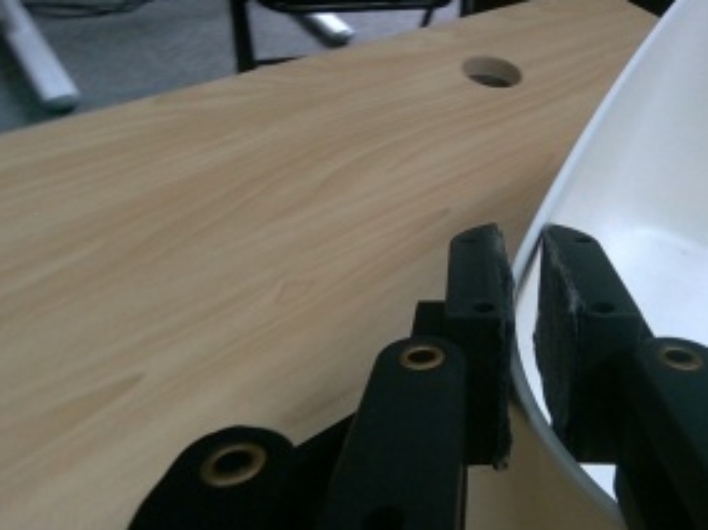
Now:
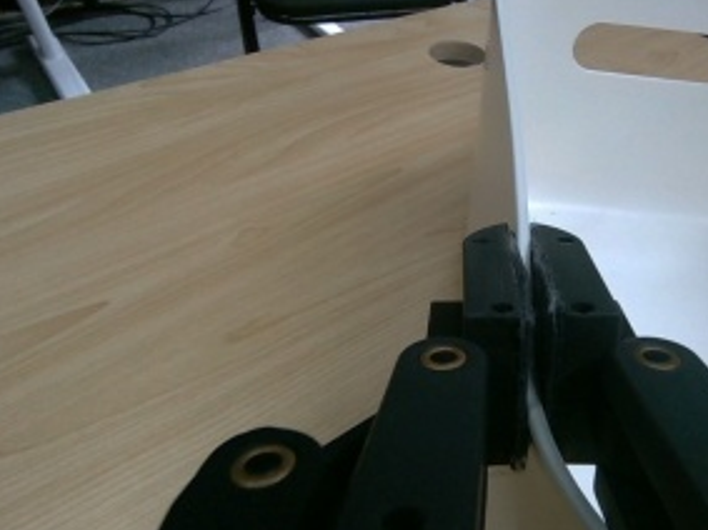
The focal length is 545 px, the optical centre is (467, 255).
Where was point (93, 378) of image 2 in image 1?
[137, 473]
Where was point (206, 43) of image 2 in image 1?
[187, 21]
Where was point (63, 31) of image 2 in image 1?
[30, 1]
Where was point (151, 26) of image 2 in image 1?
[126, 0]
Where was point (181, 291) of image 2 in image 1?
[225, 360]
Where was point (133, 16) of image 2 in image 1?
out of view
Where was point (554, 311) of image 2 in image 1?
on the gripper
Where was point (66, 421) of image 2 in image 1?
[110, 529]
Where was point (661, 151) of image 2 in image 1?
out of view
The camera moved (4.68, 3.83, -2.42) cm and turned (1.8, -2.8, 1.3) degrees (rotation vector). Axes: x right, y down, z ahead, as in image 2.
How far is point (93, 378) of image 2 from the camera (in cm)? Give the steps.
In image 1: (137, 473)
Lens distortion: small
With the camera's turn undone = (137, 473) rotated by (-1.8, 2.8, -1.3) degrees = (173, 494)
Shift in y = 494 − 378 = 116 px
Pixels from centre = 494 − 255 = 239 px
Depth = (focal length × move down − pixels from centre × move ahead) / shift = (545 × 3.83 − 239 × (-2.42)) / 116 = (2087.35 − (-578.38)) / 116 = 2665.73 / 116 = 23.0 cm
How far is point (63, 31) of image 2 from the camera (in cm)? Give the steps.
In image 1: (30, 1)
Lens distortion: small
With the camera's turn undone = (30, 1) rotated by (-1.8, 2.8, -1.3) degrees = (72, 39)
Shift in x = 72 − 63 = 9 px, too small to triangulate
Estimated depth ≈ 163.5 cm
